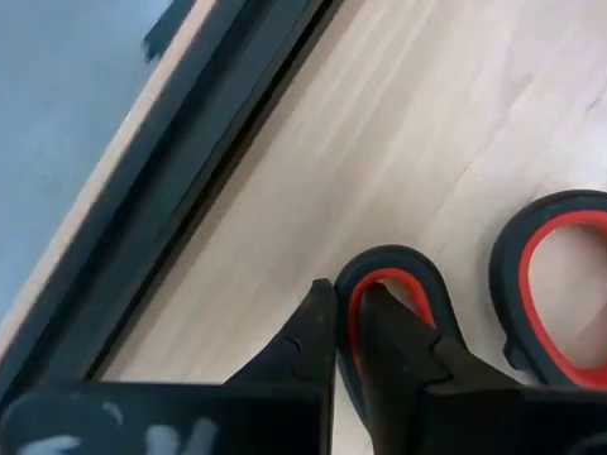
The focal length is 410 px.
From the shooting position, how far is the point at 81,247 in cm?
10.2

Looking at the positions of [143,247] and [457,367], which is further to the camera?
[143,247]

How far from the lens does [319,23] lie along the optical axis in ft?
0.36

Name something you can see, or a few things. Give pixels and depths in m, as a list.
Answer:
- tabletop (457,115): 0.107 m

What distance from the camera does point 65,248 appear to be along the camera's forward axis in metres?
0.10

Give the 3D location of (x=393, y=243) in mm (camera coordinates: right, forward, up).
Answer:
(24, 109, -4)

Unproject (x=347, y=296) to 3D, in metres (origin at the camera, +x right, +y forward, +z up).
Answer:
(0.011, 0.100, -0.017)

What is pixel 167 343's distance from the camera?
4.62 inches

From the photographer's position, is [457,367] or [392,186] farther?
[392,186]

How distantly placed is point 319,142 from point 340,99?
13 millimetres

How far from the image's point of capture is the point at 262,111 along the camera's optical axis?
0.372ft

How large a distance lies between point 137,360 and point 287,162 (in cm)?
7.3

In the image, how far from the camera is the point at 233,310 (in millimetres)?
115

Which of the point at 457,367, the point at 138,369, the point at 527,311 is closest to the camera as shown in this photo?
the point at 457,367

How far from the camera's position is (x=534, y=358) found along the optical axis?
0.10 m

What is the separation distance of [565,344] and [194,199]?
10.1 cm

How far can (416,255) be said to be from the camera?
0.341 ft

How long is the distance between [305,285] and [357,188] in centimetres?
3.0
